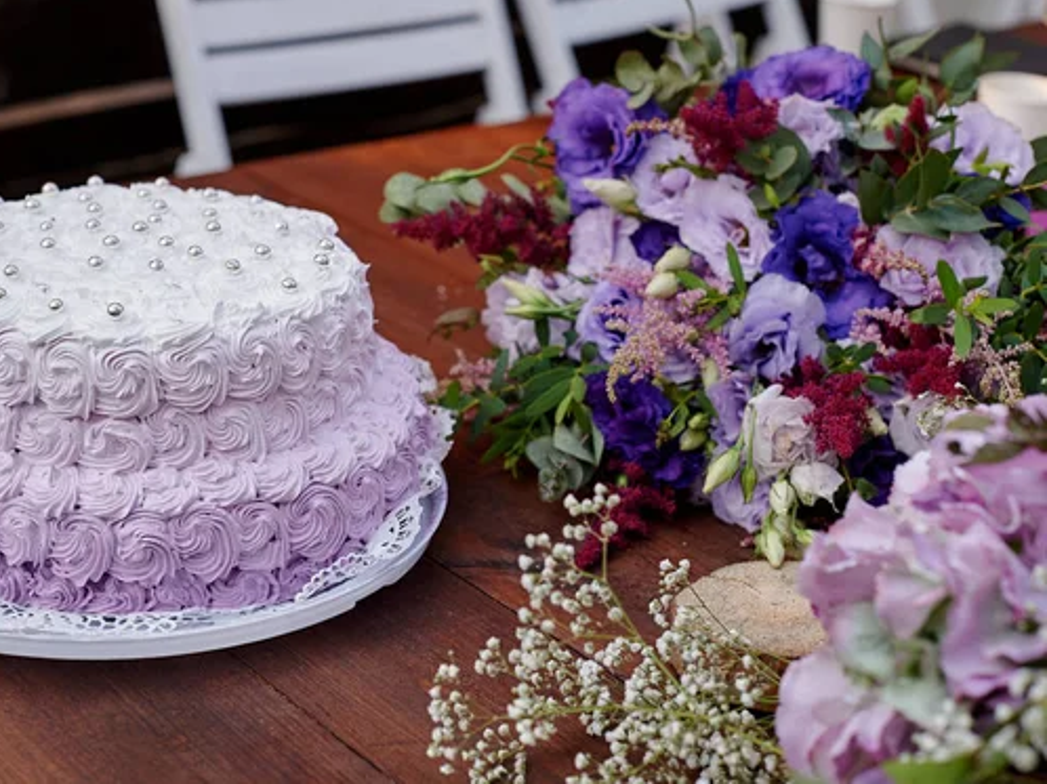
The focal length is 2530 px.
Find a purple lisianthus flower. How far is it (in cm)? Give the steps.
Location: (825, 259)
Edges: (797, 202), (848, 333)
Size in the image = sqrt((848 - 797)^2 + (333 - 202)^2) = 141 px
Real size ≈ 7.4 cm
Distance = focal length * real size / size in the image = 2530 * 7.4 / 141 = 132.8 cm
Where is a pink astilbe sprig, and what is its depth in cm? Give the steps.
Location: (497, 230)
Edges: (396, 223), (568, 236)
Size in the image = sqrt((568 - 396)^2 + (236 - 223)^2) = 172 px
Real size ≈ 9.7 cm
Distance = focal length * real size / size in the image = 2530 * 9.7 / 172 = 142.7 cm
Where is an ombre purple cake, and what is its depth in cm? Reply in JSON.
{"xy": [133, 402], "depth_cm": 122.9}
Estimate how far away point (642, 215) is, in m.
1.395
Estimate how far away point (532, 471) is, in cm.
141.2
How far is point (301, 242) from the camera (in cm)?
134.7
